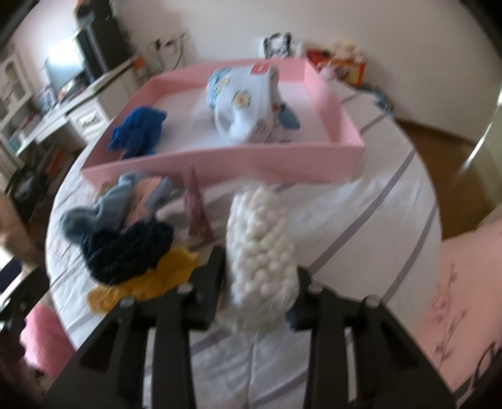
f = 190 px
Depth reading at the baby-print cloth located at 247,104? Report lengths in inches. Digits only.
5.4

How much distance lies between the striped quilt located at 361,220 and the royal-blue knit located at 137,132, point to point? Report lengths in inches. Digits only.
9.8

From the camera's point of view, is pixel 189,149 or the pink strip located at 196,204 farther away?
pixel 189,149

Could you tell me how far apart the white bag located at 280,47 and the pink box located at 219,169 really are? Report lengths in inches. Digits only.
44.9

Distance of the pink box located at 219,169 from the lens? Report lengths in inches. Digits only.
6.1

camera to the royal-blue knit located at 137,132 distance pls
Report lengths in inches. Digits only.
7.5

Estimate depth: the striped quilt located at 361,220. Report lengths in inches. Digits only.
5.6

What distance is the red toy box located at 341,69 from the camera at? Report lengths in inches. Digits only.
34.0

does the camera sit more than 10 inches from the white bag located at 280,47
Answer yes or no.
Yes.

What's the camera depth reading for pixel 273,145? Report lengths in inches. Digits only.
5.3

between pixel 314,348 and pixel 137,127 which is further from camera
pixel 137,127

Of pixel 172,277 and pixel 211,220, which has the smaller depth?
pixel 172,277

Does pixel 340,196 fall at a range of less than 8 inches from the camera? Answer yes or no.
Yes.

